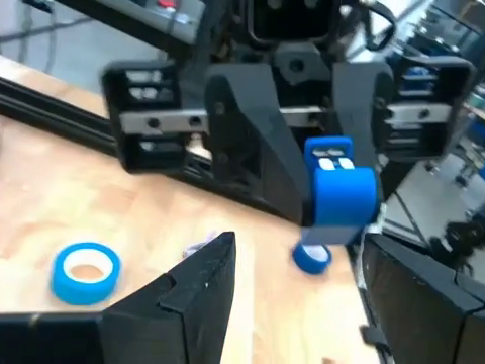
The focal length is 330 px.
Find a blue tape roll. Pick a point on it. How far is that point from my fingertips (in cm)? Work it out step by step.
Where the fingertips would meet: at (296, 243), depth ≈ 11.0 cm
Blue tape roll: at (80, 292), depth ≈ 31.2 cm
Forward = object depth − fingertip depth = 31.2 − 11.0 = 20.2 cm
Right of the fingertips ≈ -18.9 cm
Down from the fingertips ≈ 8.3 cm
Total distance = √(forward² + right² + down²) = √(20.2² + (-18.9)² + 8.3²) = 28.9 cm
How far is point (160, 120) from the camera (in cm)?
16.2
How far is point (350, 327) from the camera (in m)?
0.46
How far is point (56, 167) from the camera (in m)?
0.45
